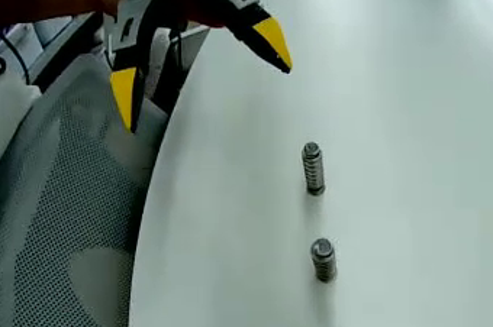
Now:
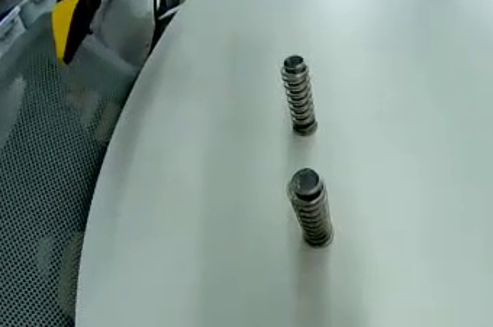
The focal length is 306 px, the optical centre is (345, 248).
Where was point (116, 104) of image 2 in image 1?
[150, 147]
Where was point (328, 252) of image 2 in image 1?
[334, 285]
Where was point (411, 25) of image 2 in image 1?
[403, 85]
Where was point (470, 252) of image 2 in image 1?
[436, 288]
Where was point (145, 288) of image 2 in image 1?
[192, 310]
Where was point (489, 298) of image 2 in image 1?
[449, 321]
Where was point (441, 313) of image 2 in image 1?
out of view
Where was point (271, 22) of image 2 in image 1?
[284, 78]
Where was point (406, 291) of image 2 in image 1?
[388, 315]
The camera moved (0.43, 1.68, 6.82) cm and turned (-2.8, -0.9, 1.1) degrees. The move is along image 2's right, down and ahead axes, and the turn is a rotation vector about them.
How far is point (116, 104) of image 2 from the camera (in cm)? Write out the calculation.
Match in image 1: (150, 147)
Lens distortion: too large to triangulate
Estimated depth: about 22.4 cm
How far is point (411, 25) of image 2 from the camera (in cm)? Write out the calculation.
Match in image 1: (403, 85)
Lens distortion: too large to triangulate
Estimated depth: about 24.8 cm
